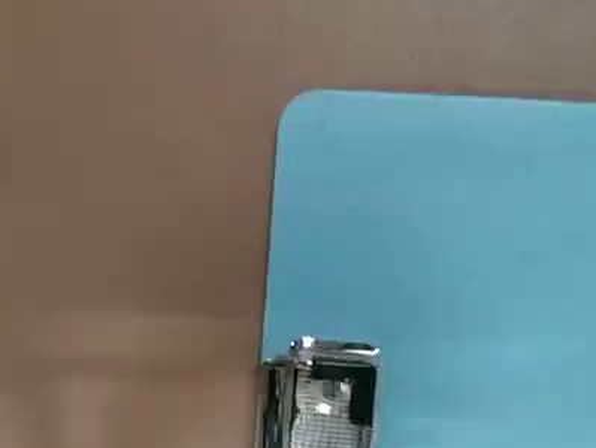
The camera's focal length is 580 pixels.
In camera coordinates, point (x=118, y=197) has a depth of 6 inches.
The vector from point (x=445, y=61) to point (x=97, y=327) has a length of 4 inches.
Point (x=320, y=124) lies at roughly 6 inches from the camera.
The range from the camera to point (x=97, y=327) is 6 inches.
